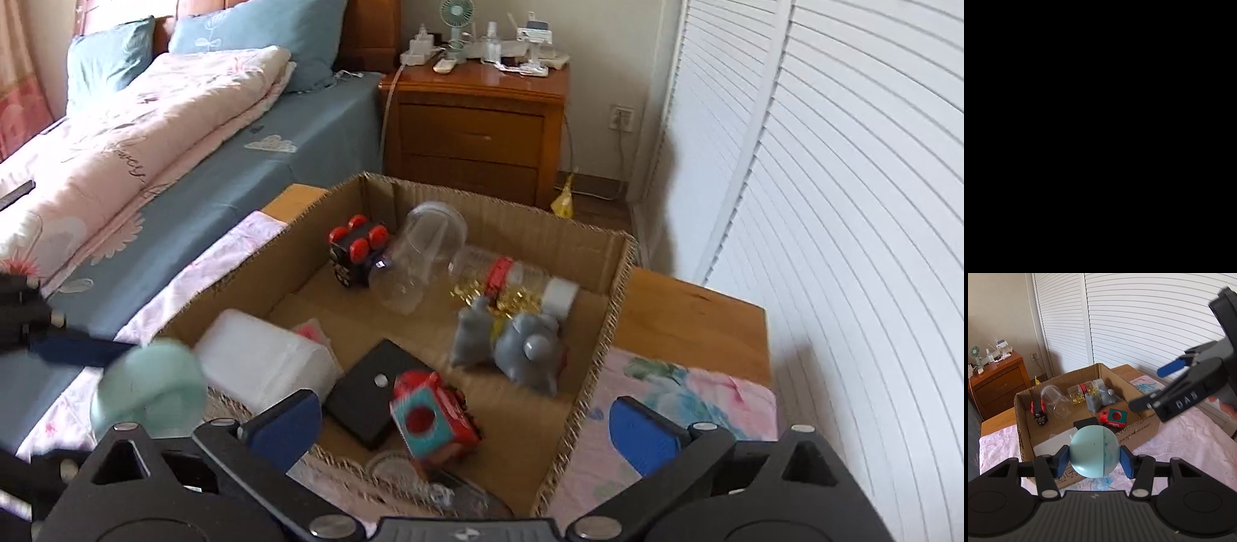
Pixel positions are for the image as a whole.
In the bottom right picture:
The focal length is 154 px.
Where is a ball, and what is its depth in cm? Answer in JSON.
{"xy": [1094, 452], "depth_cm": 13.0}
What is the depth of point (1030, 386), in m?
1.139
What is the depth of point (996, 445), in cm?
32.6
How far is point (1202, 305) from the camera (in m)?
0.277
